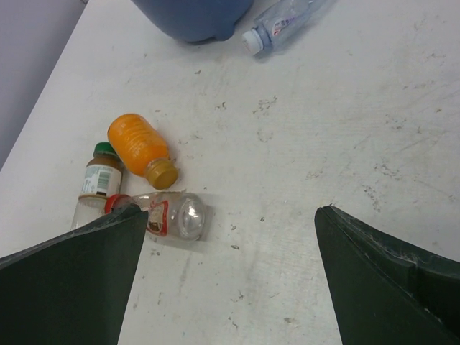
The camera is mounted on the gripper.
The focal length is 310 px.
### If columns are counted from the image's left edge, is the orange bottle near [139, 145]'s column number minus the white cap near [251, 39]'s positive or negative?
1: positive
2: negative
2: negative

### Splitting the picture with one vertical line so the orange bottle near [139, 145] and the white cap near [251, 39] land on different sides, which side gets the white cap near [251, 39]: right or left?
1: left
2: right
2: right

